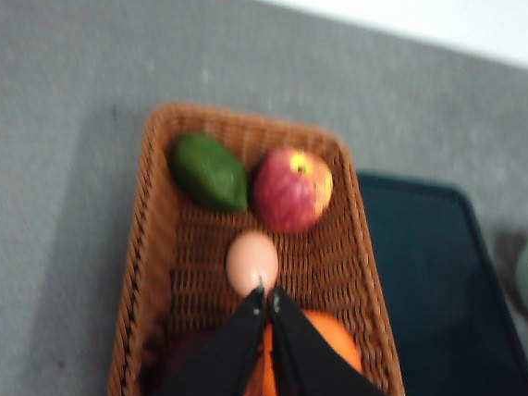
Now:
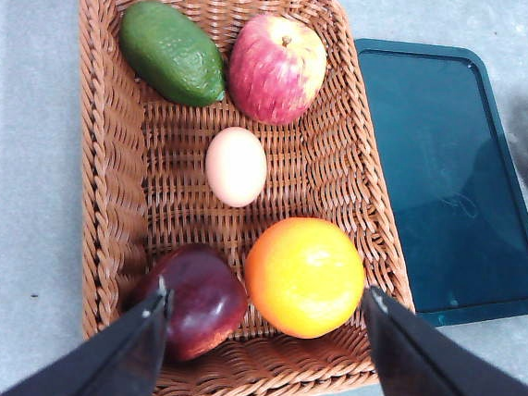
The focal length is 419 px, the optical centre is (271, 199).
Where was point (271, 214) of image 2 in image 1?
hidden
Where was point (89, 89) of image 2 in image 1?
[143, 192]
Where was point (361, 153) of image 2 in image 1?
[360, 261]
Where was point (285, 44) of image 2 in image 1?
[300, 171]
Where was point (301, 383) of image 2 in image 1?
out of view
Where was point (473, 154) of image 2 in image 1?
[463, 275]
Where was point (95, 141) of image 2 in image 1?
[142, 231]
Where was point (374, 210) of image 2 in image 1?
[371, 311]
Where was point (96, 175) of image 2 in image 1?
[139, 259]
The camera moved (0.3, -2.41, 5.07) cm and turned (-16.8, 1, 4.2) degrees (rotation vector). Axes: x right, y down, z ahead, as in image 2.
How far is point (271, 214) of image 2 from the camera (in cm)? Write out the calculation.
Match in image 1: hidden, so can't triangulate
Depth by eye ≈ 32.9 cm
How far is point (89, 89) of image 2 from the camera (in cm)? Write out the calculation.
Match in image 1: (143, 192)
Lens distortion: small
Without the rotation = (143, 192) rotated by (16.8, -1, -4.2) degrees = (124, 75)
Disparity in x = 124 - 89 = 35 px
Pixels from centre = 124 - 271 = -147 px
Depth = (focal length * move right - pixels from centre * move ahead) / disparity = (419 * 0.3 - (-147) * 5.07) / 35 = (125.7 - (-745.29)) / 35 = 870.99 / 35 = 24.9 cm
